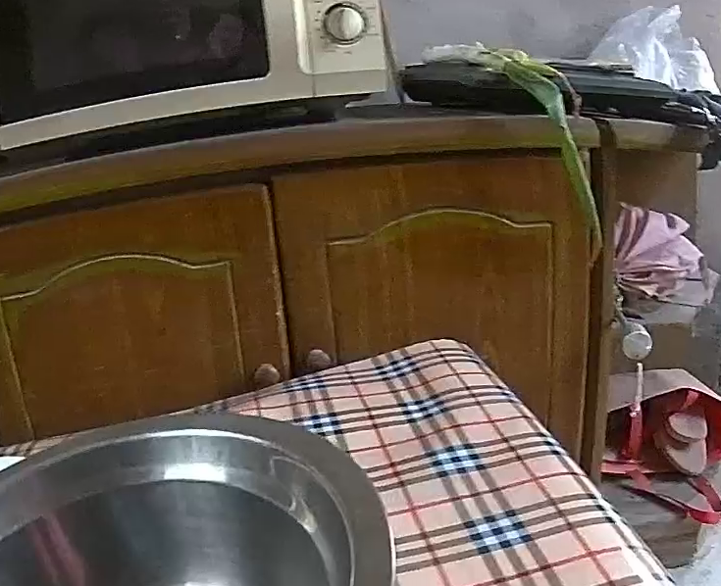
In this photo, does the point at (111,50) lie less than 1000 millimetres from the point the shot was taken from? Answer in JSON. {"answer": true}
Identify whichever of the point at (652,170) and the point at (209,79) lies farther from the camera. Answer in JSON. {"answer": "point at (652,170)"}
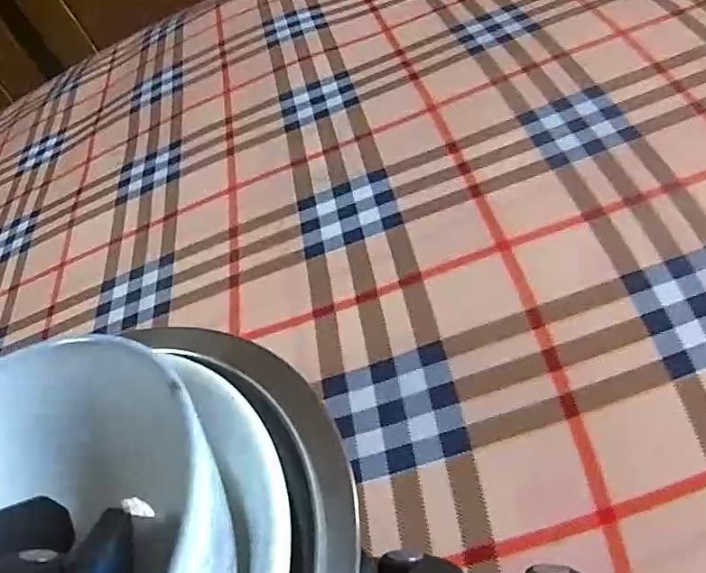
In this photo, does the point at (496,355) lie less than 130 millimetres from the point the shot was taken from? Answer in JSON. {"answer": false}
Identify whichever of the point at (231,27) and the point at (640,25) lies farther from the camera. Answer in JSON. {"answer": "point at (231,27)"}
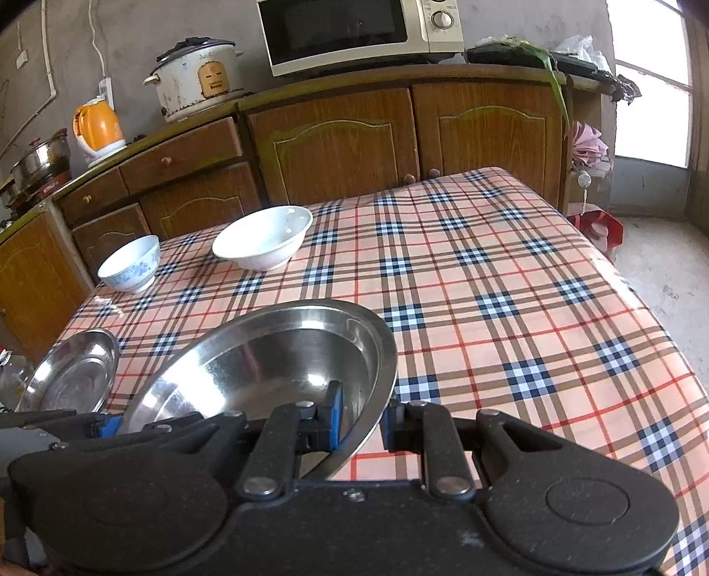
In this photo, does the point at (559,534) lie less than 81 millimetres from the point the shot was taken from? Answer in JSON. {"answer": true}
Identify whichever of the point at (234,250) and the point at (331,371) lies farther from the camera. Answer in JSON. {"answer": "point at (234,250)"}
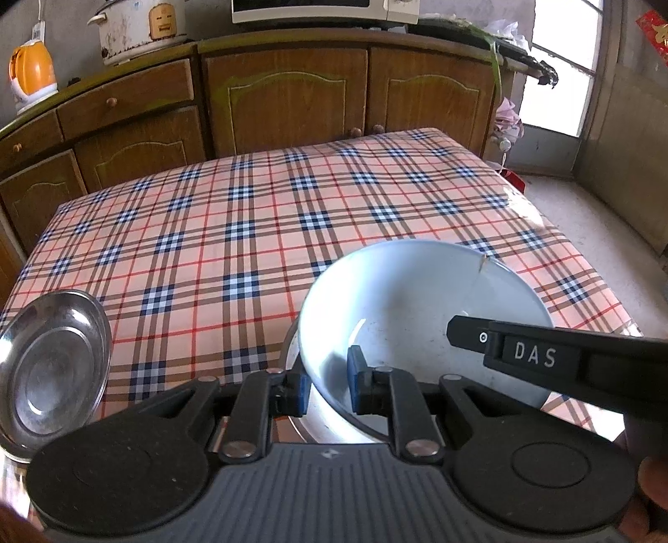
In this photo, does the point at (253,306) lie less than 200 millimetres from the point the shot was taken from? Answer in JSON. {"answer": false}
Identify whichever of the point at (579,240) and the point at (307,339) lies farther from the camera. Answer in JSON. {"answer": "point at (579,240)"}
